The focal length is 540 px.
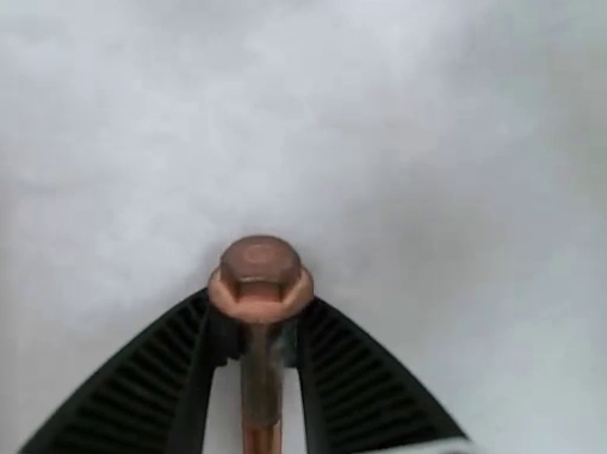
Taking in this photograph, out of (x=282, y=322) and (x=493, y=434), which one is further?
(x=493, y=434)

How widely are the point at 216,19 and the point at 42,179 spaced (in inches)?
1.99

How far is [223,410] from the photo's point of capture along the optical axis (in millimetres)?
146

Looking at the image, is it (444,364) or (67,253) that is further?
(444,364)

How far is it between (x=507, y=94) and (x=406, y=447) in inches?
2.92

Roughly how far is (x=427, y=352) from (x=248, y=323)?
0.055 metres

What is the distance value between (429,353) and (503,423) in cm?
3.6

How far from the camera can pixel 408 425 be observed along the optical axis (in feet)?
0.286

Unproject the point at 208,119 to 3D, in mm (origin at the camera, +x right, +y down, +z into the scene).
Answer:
(-20, -22, 112)

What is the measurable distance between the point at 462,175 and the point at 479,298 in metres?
0.035

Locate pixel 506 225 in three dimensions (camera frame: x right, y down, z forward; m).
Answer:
(0.048, 0.000, 0.129)

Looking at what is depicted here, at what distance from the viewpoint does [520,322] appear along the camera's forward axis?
0.143m

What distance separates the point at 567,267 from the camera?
13.6cm

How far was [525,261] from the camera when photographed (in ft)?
0.440

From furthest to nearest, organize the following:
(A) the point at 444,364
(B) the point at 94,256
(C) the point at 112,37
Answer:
1. (A) the point at 444,364
2. (B) the point at 94,256
3. (C) the point at 112,37

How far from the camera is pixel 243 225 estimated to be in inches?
4.86

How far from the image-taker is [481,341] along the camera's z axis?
14.5 centimetres

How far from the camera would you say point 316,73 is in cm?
10.9

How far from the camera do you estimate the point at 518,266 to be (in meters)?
0.135

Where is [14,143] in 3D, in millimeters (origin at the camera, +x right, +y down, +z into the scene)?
(-60, -17, 110)

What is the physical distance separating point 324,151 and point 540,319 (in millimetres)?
74

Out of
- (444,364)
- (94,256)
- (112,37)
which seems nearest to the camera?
(112,37)

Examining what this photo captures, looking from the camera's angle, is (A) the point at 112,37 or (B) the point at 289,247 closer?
(A) the point at 112,37
